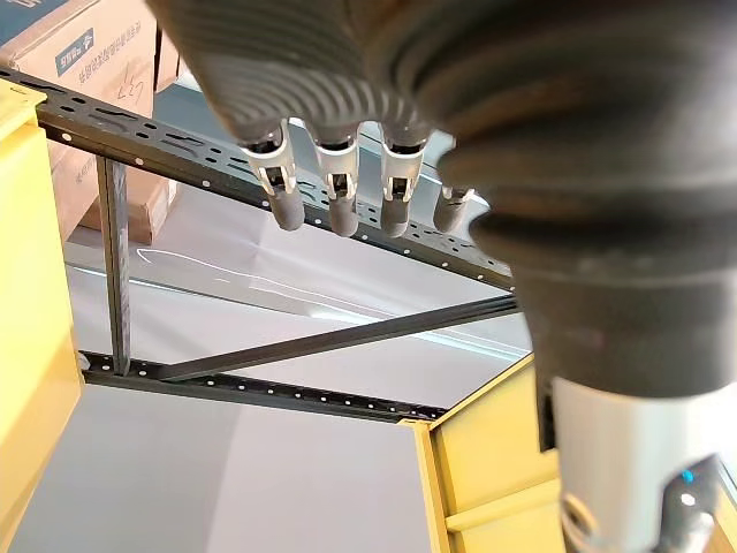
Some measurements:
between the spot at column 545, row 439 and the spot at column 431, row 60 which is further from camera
That's the spot at column 545, row 439.
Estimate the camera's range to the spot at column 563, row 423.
The spot at column 563, row 423 sits about 7 centimetres away.
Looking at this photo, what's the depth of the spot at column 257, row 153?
Somewhere near 12 centimetres.
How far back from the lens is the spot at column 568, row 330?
Looks like 6 centimetres.
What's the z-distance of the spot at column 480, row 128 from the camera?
About 6 centimetres.
